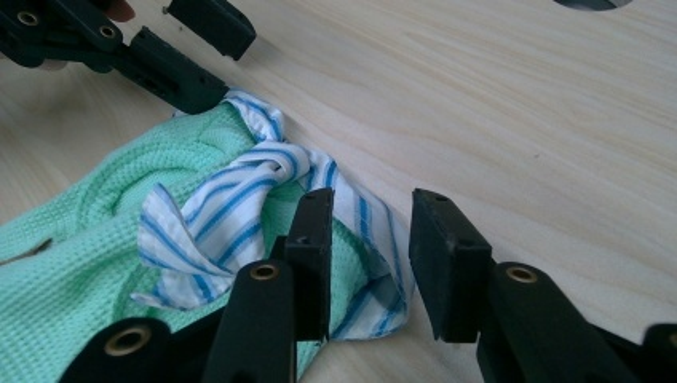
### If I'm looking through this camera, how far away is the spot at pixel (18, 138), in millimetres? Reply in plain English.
Approximately 208mm.

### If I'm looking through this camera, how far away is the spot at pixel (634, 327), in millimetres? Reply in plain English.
Approximately 116mm.

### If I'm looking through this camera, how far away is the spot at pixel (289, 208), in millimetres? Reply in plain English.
Approximately 149mm.

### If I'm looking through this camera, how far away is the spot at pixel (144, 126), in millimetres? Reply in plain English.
Approximately 196mm.

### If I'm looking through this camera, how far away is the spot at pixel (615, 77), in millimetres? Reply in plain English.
Approximately 167mm.

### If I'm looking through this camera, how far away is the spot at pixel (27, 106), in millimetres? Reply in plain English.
Approximately 221mm.

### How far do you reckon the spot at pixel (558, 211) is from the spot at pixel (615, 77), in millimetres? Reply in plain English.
I'd say 83mm.

